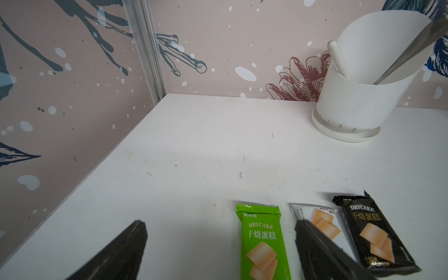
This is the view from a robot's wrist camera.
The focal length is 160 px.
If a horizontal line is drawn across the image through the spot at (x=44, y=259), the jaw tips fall above it.
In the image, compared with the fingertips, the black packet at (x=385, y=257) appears lower.
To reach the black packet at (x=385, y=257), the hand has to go right.
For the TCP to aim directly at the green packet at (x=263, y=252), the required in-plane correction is 4.2 centimetres right and 7.8 centimetres down.
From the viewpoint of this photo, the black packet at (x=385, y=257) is 15.2 centimetres away.
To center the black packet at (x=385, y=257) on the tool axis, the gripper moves 15.8 centimetres right and 7.8 centimetres down.
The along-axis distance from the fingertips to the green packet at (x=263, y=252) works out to 2.8 centimetres.
